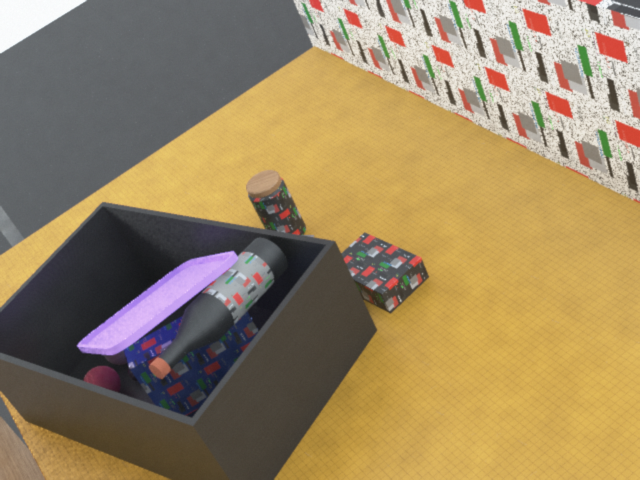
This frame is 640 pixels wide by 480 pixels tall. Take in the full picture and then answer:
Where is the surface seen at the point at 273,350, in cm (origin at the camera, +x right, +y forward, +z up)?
(-7.3, 163.8, -17.4)

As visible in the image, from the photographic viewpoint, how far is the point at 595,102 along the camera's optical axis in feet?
5.829

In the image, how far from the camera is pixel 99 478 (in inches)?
72.02

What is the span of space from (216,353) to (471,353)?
0.442 m

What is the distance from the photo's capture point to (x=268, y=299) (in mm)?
1975

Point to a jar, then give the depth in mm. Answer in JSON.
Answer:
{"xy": [274, 203], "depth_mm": 2064}

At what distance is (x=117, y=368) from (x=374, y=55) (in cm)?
96.1

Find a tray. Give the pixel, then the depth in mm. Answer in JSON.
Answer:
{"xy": [156, 303], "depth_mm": 1845}

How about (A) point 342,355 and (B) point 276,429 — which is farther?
(A) point 342,355

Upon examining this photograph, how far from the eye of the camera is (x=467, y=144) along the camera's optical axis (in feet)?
7.136

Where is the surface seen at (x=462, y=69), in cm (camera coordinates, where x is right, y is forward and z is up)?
(29.0, 211.8, 34.7)

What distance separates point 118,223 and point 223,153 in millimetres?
477

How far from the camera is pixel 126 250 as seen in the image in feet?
7.045

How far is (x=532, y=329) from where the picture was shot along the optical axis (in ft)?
5.651

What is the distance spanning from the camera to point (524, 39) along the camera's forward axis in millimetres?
1846

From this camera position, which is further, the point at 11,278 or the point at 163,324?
the point at 11,278

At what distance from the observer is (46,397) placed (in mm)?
1829

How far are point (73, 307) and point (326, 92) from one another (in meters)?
0.858
